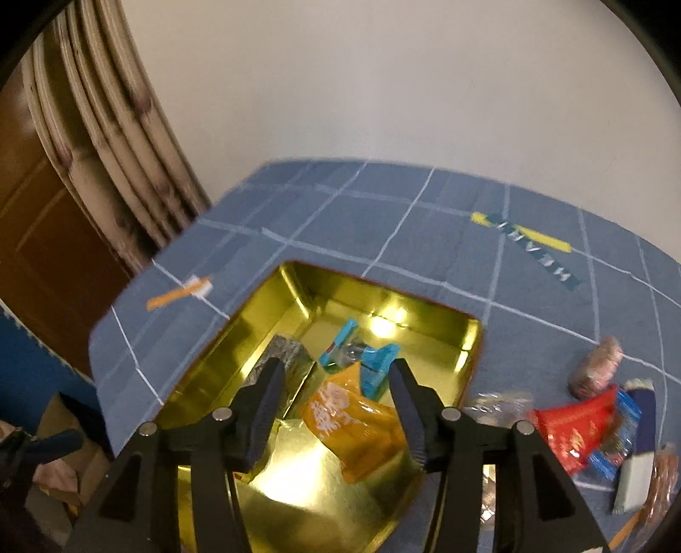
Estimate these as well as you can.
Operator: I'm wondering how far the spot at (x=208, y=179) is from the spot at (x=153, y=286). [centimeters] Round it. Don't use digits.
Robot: sixty-three centimetres
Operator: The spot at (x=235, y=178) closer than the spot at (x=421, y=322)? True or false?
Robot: false
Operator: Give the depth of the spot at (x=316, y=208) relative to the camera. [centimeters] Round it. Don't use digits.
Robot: thirty-seven centimetres
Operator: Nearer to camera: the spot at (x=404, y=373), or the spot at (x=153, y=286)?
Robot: the spot at (x=404, y=373)
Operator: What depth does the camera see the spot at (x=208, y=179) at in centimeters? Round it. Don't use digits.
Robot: eighty-one centimetres
